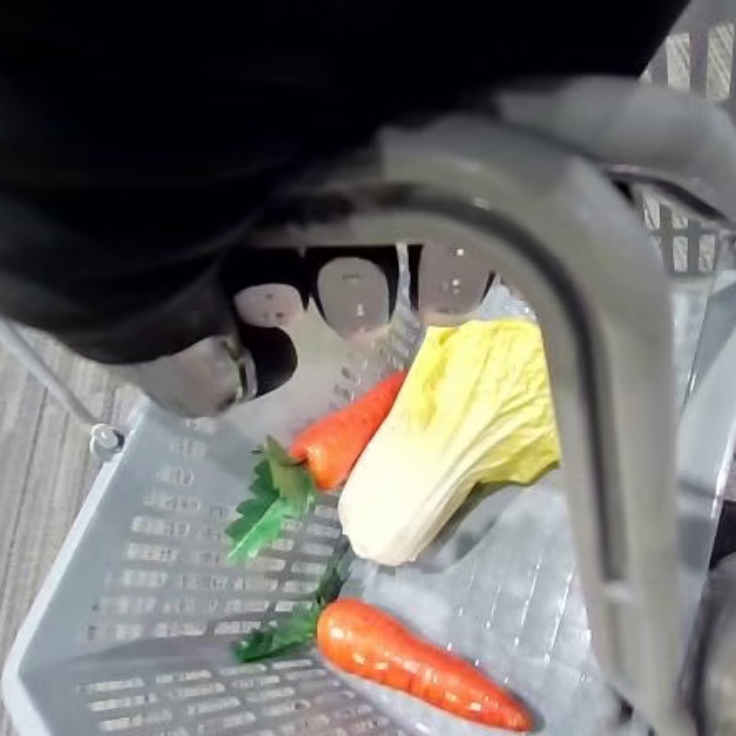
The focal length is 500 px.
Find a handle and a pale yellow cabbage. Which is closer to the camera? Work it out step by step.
Handle: at (658, 137), depth ~ 5.9 cm
Pale yellow cabbage: at (499, 427), depth ~ 29.9 cm
Depths: 5.9 < 29.9
Closer to the camera: handle
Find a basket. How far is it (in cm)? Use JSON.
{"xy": [525, 618], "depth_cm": 28.7}
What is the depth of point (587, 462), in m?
0.071
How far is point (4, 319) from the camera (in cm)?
6.9
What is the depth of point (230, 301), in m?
0.087
